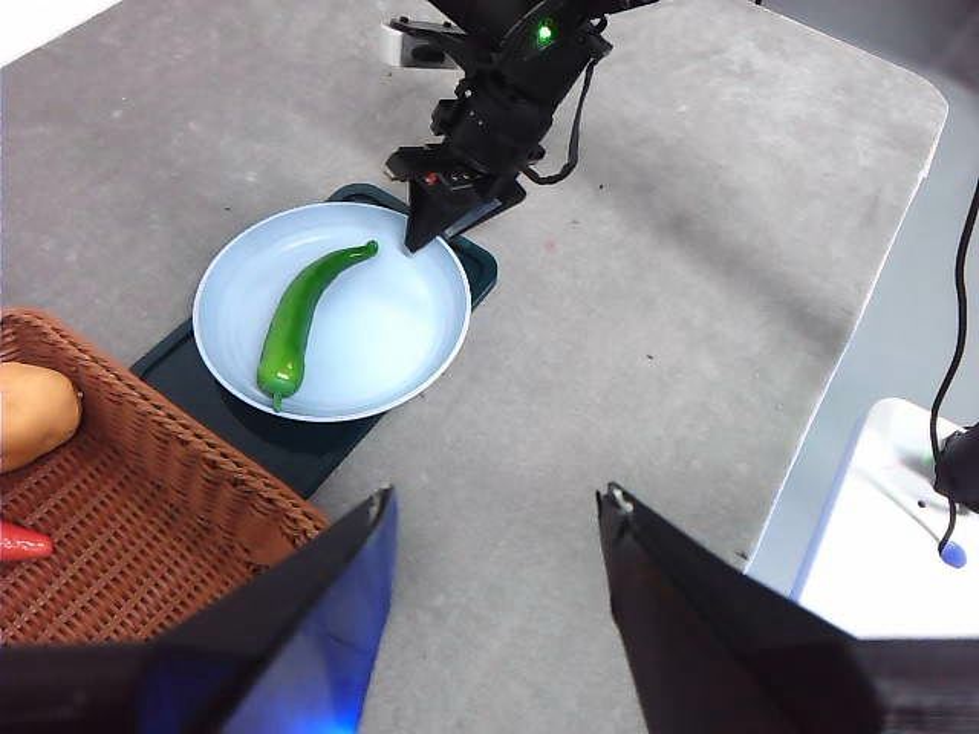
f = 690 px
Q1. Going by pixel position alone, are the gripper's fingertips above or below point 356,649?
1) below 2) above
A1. 2

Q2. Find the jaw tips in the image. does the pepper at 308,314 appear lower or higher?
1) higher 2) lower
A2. 1

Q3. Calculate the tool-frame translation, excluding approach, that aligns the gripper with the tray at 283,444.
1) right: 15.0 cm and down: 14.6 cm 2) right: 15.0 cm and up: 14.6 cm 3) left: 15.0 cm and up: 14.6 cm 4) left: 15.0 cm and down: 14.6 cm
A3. 4

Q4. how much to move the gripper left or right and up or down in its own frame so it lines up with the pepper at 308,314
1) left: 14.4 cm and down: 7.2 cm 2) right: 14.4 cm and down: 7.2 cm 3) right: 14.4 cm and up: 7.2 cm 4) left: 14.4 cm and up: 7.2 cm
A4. 1

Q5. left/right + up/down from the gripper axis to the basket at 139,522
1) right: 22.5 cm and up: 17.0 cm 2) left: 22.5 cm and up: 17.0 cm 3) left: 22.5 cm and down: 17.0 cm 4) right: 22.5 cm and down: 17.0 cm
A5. 3

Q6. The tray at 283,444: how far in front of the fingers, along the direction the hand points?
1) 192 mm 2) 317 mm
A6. 2

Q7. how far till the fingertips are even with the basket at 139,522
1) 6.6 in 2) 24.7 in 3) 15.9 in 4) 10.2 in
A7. 4

